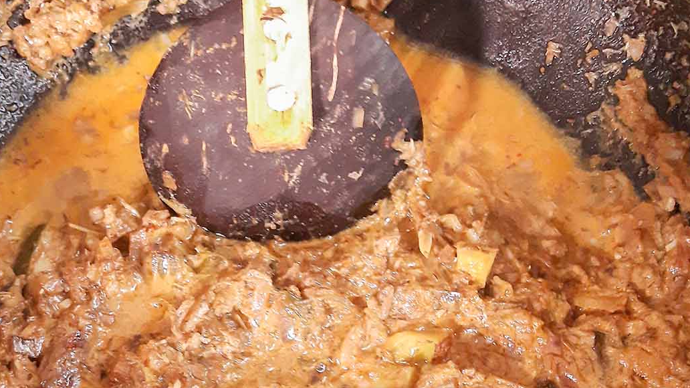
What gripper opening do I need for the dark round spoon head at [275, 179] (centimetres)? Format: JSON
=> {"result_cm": 6.3}
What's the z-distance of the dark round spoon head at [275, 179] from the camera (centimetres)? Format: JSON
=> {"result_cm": 39.0}
